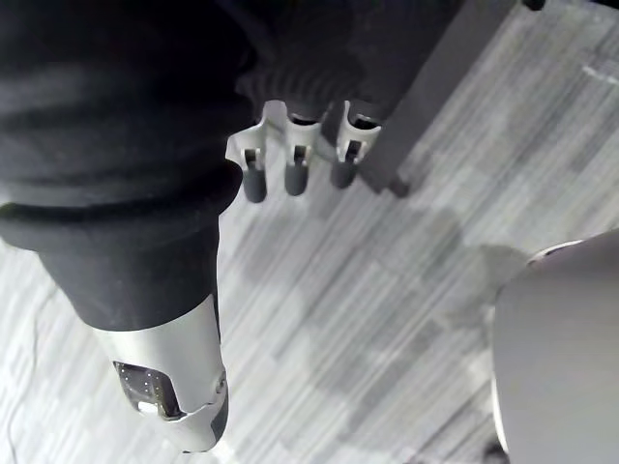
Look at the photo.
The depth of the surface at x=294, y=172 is 14.7 cm.
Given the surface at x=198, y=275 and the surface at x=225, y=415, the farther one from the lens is the surface at x=225, y=415.
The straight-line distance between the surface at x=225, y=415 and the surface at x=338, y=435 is 61.1 cm.
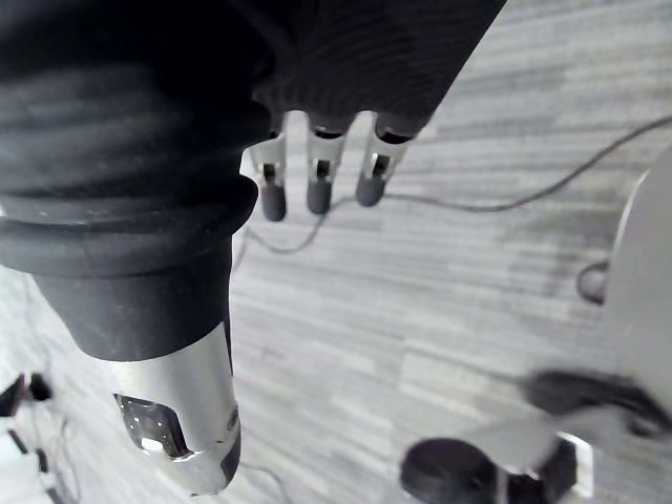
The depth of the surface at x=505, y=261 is 56.2 cm.
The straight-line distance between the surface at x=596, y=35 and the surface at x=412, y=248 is 43.8 cm.
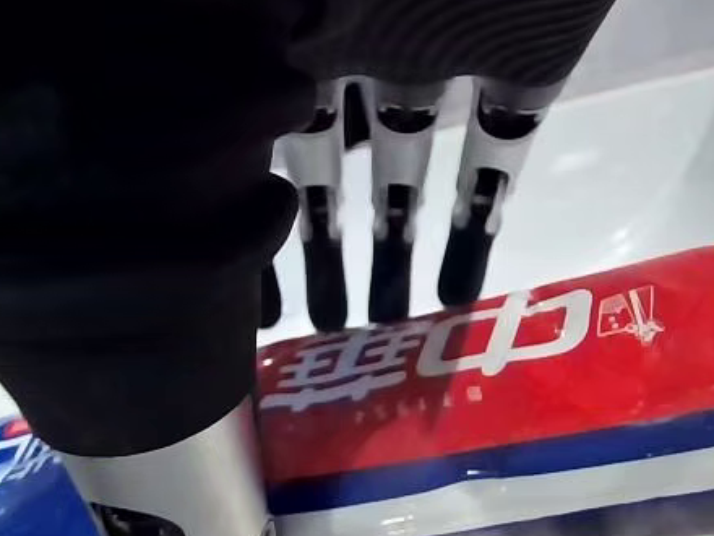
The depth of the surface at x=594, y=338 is 9.2 cm.
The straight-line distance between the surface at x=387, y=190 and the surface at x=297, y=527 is 9.0 cm.
